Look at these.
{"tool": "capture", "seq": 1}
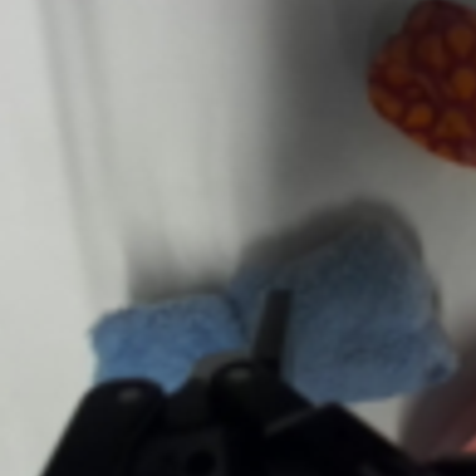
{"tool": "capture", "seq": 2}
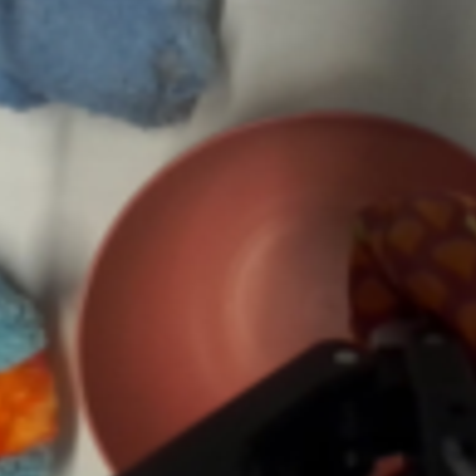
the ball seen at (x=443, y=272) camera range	124mm
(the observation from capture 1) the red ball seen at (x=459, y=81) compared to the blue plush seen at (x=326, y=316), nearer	the red ball
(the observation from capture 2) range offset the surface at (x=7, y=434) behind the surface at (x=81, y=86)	38mm
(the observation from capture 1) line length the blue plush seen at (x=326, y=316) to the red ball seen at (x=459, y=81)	111mm
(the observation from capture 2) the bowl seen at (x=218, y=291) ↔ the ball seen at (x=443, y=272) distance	149mm
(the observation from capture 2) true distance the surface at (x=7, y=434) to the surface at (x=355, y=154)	173mm
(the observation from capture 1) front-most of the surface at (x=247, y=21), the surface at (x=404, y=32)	the surface at (x=404, y=32)
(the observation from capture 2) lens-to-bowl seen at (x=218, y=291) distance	263mm
